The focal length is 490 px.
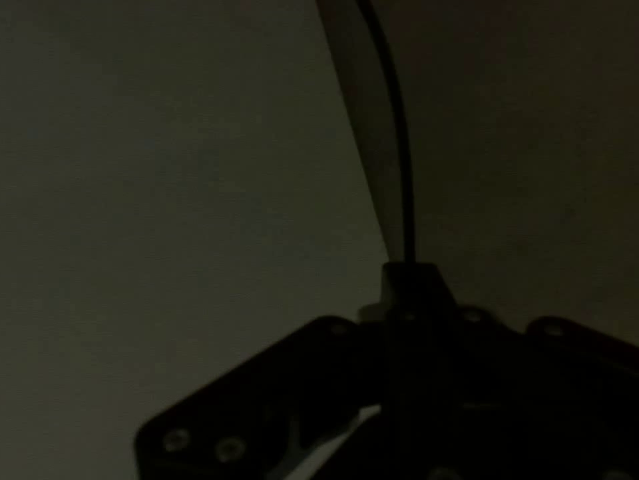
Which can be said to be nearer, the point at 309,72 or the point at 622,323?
the point at 309,72

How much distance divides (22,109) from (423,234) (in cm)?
17.5

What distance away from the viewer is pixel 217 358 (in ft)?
0.855

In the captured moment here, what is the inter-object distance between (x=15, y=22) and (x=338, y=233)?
0.478ft

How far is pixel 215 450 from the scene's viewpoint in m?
0.085

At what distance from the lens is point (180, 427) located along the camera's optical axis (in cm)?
8.7

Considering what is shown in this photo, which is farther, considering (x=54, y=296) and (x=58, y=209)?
(x=54, y=296)

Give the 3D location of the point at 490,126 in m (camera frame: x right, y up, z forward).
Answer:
(0.071, 0.047, 0.203)

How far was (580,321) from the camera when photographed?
0.840 feet

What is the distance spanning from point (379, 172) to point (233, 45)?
0.257ft

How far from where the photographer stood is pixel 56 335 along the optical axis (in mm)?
251

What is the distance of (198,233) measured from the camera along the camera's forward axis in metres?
0.222

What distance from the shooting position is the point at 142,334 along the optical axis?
25.2 centimetres

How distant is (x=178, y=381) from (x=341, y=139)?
0.162 m

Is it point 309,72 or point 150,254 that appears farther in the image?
point 150,254

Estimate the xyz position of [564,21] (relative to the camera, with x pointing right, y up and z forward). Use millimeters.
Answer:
(92, 82, 182)

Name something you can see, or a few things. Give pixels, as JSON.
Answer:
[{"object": "cable", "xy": [398, 106]}]

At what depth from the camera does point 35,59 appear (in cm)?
18.2
